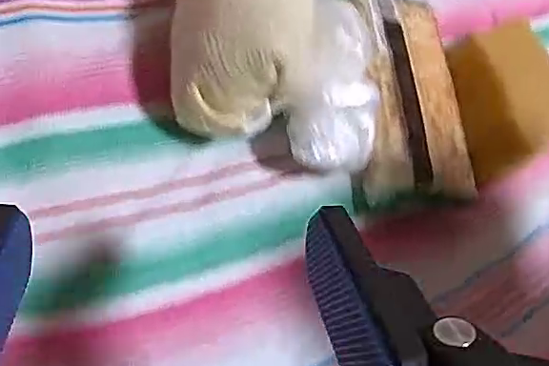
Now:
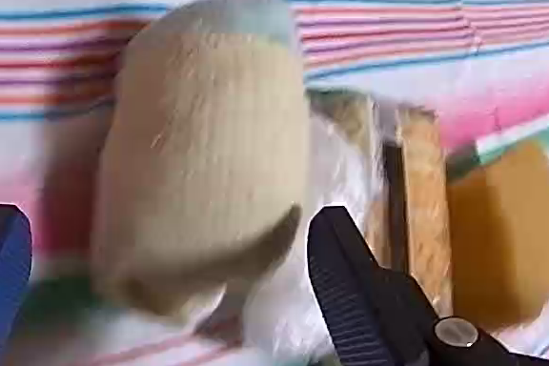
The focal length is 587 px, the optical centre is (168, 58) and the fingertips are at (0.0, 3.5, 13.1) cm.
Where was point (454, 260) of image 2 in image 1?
[464, 115]
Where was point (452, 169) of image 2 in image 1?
[455, 53]
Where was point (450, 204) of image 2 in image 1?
[451, 69]
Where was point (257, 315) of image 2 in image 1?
[299, 129]
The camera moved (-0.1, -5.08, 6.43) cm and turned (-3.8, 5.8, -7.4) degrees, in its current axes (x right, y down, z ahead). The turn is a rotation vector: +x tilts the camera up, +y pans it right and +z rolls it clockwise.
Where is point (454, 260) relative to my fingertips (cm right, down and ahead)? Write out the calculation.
In image 1: (464, 115)
Lens distortion: too large to triangulate
Depth by eye ≈ 19.1 cm
Right of the camera ≈ 10.6 cm
Down from the camera ≈ 7.5 cm
Offset = (right, down, depth) − fingertips = (10.6, 7.5, 19.1) − (0.0, 3.5, 13.1) = (10.6, 4.0, 6.0) cm
Between the fingers? no
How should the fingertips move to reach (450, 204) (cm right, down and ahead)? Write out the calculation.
In image 1: (451, 69)
Lens distortion: too large to triangulate
Depth by eye ≈ 19.8 cm
Right of the camera ≈ 10.6 cm
Down from the camera ≈ 5.5 cm
Offset = (right, down, depth) − fingertips = (10.6, 5.5, 19.8) − (0.0, 3.5, 13.1) = (10.6, 2.0, 6.7) cm
Between the fingers? no
